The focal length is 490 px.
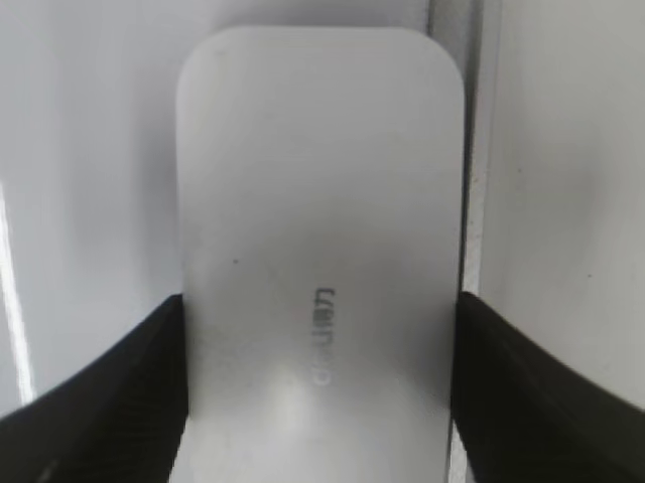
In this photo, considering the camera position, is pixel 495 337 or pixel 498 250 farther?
pixel 498 250

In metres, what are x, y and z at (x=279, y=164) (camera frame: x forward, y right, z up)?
(0.100, -0.009, 0.012)

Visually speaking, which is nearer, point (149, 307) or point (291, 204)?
point (291, 204)

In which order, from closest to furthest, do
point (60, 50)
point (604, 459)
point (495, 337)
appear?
point (604, 459) → point (495, 337) → point (60, 50)

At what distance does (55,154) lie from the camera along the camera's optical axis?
0.483ft

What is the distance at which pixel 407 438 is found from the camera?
0.110 metres

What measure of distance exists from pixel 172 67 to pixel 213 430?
0.319 feet

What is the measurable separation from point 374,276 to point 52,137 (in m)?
0.106

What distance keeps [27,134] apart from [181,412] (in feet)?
0.316

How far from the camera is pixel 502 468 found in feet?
0.288

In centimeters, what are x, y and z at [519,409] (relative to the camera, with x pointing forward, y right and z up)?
(8.0, 3.1, -3.0)

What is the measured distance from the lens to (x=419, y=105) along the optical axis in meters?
0.099

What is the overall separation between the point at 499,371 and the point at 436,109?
5.1 centimetres

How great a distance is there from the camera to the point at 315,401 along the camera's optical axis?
0.108 metres

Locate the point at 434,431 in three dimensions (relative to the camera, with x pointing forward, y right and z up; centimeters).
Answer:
(11.1, 2.5, -4.6)

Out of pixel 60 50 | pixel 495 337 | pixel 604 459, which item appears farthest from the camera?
pixel 60 50

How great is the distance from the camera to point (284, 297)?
0.339 feet

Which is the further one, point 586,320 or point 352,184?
point 586,320

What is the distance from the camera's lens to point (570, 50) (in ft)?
0.465

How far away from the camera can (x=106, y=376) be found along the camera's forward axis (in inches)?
3.22

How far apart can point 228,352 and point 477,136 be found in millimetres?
93

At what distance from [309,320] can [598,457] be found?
0.058 metres

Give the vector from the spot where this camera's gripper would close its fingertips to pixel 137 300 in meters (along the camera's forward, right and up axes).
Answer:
(0.034, -0.057, 0.001)

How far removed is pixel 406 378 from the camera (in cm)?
10.8

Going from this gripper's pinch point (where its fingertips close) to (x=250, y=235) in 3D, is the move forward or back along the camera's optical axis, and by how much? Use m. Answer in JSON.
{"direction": "back", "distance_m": 0.020}

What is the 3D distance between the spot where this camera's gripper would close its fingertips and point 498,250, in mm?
66

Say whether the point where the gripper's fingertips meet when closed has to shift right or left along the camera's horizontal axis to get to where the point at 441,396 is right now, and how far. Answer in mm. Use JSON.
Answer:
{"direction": "right", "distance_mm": 27}
